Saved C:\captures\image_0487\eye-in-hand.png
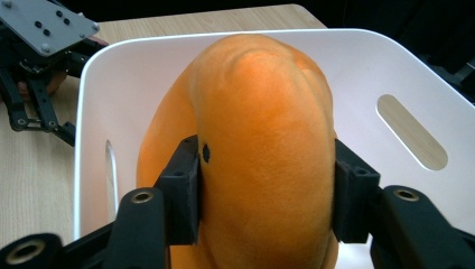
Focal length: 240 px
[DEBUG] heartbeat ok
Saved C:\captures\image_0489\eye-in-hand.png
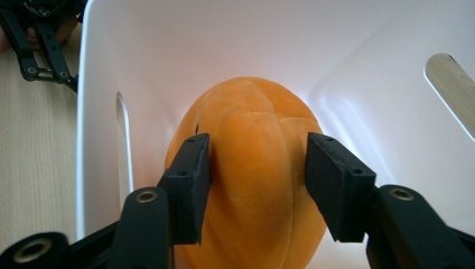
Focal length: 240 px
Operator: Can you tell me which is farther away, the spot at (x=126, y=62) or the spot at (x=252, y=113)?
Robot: spot at (x=126, y=62)
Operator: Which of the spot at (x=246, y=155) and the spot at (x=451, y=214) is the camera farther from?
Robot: spot at (x=451, y=214)
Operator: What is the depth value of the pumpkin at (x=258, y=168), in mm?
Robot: 85
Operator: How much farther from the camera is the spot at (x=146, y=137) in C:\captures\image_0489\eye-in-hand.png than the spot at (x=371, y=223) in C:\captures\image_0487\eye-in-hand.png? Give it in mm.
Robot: 136
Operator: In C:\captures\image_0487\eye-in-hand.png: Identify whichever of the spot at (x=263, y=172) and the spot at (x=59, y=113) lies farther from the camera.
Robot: spot at (x=59, y=113)
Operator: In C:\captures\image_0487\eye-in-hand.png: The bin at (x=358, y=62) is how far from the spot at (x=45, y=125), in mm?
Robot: 313
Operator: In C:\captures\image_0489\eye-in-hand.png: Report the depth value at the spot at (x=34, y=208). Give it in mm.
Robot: 209
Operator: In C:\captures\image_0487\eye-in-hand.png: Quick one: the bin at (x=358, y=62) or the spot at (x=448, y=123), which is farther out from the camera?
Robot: bin at (x=358, y=62)
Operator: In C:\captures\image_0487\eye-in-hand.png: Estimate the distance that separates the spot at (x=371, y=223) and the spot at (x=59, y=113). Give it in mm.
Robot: 347
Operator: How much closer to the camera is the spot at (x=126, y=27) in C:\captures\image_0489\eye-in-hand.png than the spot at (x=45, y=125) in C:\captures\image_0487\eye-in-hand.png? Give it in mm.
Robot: 83
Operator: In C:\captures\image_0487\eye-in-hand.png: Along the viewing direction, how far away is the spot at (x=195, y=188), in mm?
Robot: 76
